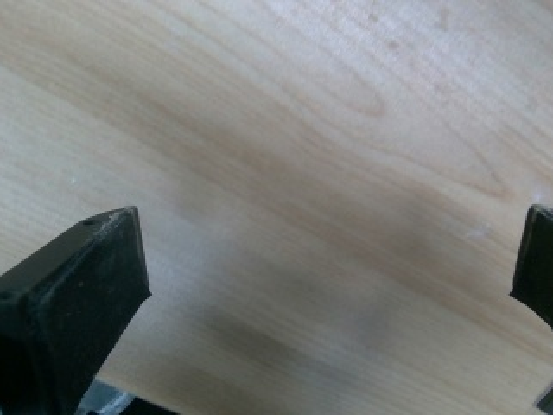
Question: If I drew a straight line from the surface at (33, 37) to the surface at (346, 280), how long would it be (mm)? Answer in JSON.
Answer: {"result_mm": 111}

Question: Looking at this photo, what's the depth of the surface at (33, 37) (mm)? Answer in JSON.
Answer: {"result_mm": 104}

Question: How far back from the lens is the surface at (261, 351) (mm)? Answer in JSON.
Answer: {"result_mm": 125}

